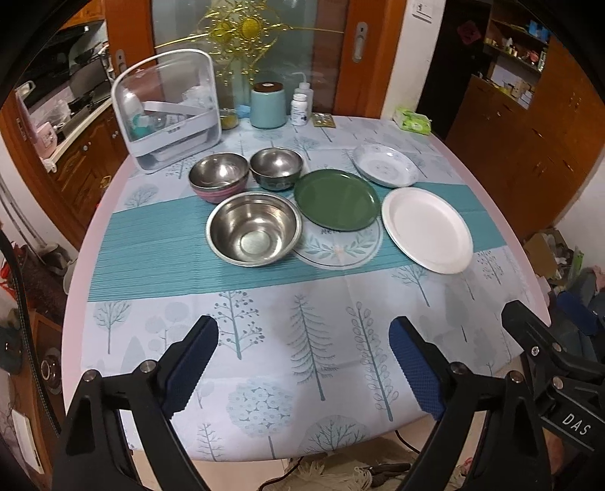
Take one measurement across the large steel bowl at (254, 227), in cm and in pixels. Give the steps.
Actual span: about 15.2 cm
Opposite edges: (205, 229), (302, 229)
Apparent span = 302 - 205 = 97 px
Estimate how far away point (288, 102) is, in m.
0.618
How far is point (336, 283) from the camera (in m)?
0.362
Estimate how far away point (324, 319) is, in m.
0.329
